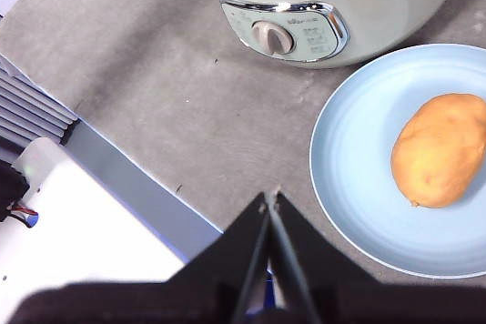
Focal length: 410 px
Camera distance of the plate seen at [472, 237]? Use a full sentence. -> Looking through the camera, the plate seen at [472, 237] is about 311 mm away.
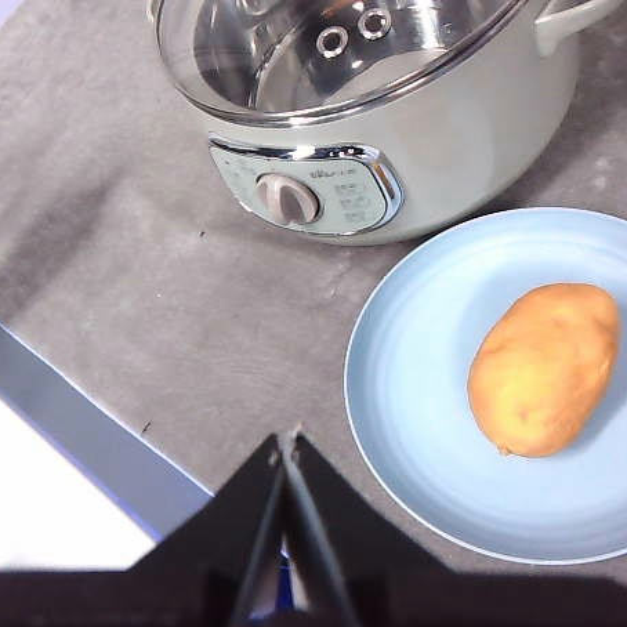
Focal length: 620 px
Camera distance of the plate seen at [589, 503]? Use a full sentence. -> Looking through the camera, the plate seen at [589, 503] is about 311 mm away.
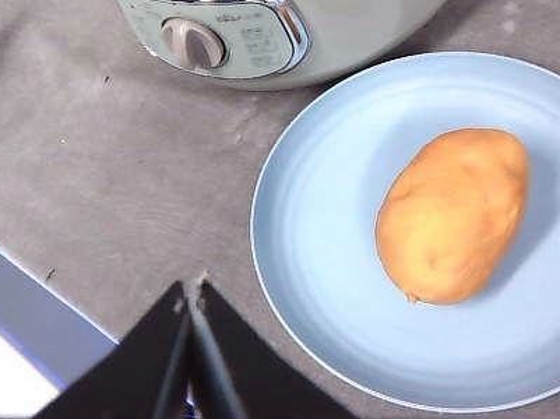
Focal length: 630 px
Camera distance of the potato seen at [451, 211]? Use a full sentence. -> Looking through the camera, the potato seen at [451, 211] is about 293 mm away.
